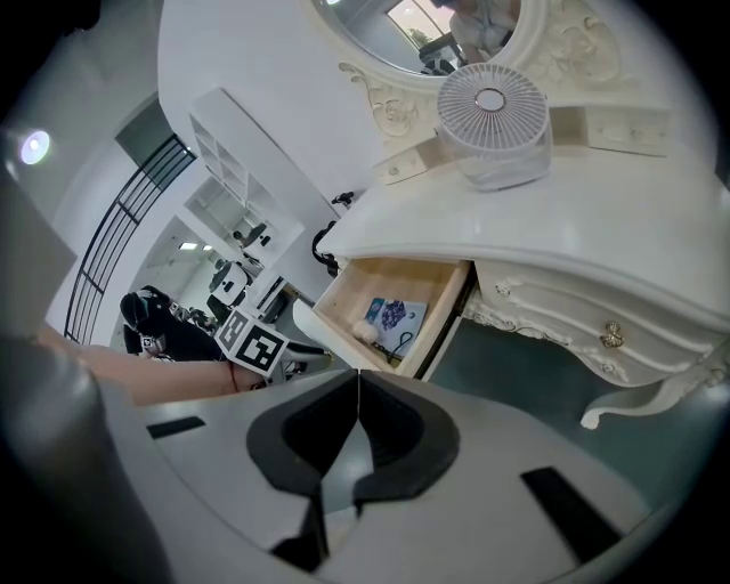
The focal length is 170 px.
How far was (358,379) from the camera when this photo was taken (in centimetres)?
9.7

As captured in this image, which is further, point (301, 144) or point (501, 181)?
point (301, 144)

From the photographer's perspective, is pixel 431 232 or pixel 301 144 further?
pixel 301 144

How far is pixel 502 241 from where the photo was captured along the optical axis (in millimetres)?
156

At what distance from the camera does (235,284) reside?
2125 millimetres

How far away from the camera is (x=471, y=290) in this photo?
258 millimetres

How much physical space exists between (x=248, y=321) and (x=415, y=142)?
517 mm

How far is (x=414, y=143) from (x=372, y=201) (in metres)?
0.21

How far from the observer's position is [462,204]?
233mm

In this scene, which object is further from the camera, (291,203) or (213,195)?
(213,195)

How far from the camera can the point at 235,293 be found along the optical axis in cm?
213.4

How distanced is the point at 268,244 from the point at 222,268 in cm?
79.2

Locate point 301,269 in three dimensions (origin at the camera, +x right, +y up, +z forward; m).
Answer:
(-0.419, 0.127, 1.129)

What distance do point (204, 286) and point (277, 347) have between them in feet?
14.45

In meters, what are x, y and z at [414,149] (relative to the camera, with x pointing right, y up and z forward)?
(0.134, 0.361, 0.368)

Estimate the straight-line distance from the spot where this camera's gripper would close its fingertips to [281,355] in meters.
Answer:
0.17

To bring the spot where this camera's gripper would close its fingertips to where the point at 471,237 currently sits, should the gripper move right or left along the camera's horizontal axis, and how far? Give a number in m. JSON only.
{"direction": "right", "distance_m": 0.141}

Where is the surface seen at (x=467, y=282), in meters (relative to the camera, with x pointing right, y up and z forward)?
(0.171, 0.010, 0.259)

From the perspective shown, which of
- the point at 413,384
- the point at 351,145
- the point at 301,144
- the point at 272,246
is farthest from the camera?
the point at 272,246

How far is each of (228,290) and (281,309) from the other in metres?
0.83

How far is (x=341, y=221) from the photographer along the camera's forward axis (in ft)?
1.89

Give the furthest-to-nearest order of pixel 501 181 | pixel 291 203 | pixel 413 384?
pixel 291 203 > pixel 501 181 > pixel 413 384

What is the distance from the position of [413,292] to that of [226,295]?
270.5 cm

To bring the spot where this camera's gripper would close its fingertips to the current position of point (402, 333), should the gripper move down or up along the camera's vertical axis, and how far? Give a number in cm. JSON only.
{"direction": "down", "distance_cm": 3.5}

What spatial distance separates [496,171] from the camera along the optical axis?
18.6cm

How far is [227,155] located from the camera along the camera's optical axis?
2.702 feet

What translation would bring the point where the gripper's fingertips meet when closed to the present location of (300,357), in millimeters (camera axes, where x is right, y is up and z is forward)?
(-99, -65, 165)
